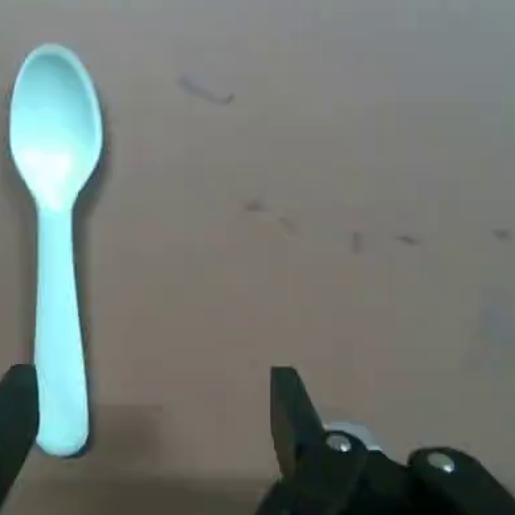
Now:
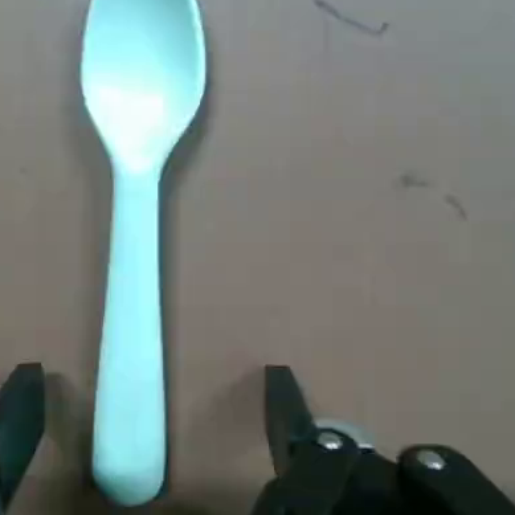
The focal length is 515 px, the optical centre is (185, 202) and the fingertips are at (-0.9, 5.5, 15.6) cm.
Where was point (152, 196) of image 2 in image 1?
[66, 227]
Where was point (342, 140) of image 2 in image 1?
[204, 179]
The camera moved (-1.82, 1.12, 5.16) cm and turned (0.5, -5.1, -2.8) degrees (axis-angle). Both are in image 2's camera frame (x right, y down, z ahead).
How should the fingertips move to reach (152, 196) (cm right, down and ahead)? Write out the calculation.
Match in image 1: (66, 227)
Lens distortion: small
Without the rotation = (66, 227) rotated by (-0.5, 5.1, 2.8) degrees = (112, 226)
Disparity in x = 112 - 152 = -40 px
Pixels from centre = 112 - 185 = -73 px
Depth = (focal length · move right - pixels from centre · move ahead) / disparity = (515 · (-1.82) - (-73) · 5.16) / (-40) = (-937.3 - (-376.68)) / (-40) = -560.62 / (-40) = 14.0 cm
Right of the camera = (x - centre x) · depth / focal length = (152 - 185) · 14.0 / 515 = -0.9 cm
Down from the camera = (y - centre y) · depth / focal length = (196 - 202) · 14.0 / 515 = -0.2 cm
From the fingertips = (right, down, depth) - fingertips = (-0.9, -0.2, 14.0) - (-0.9, 5.5, 15.6) = (0.0, -5.7, -1.6) cm
Between the fingers? no
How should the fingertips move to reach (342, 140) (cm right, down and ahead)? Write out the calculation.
Match in image 1: (204, 179)
Lens distortion: small
Without the rotation = (204, 179) rotated by (-0.5, 5.1, 2.8) degrees = (251, 185)
Disparity in x = 251 - 342 = -91 px
Pixels from centre = 251 - 185 = 66 px
Depth = (focal length · move right - pixels from centre · move ahead) / disparity = (515 · (-1.82) - 66 · 5.16) / (-91) = (-937.3 - 340.56) / (-91) = -1277.86 / (-91) = 14.0 cm
Right of the camera = (x - centre x) · depth / focal length = (342 - 185) · 14.0 / 515 = 4.3 cm
Down from the camera = (y - centre y) · depth / focal length = (140 - 202) · 14.0 / 515 = -1.7 cm
From the fingertips = (right, down, depth) - fingertips = (4.3, -1.7, 14.0) - (-0.9, 5.5, 15.6) = (5.2, -7.2, -1.6) cm
Between the fingers? no
